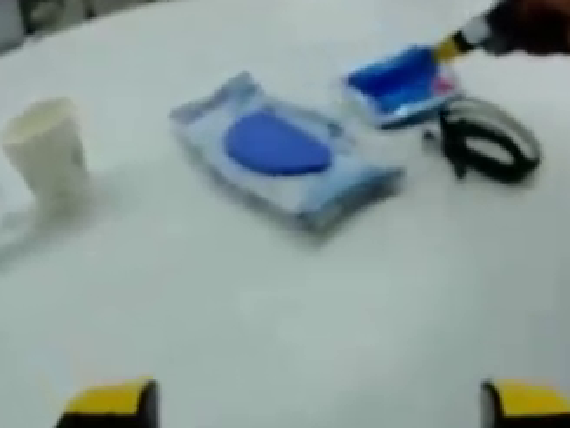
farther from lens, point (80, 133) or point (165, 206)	point (80, 133)
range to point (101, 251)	25 centimeters
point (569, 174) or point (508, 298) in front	point (508, 298)
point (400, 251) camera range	25 centimeters
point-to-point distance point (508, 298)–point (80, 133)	44 centimeters
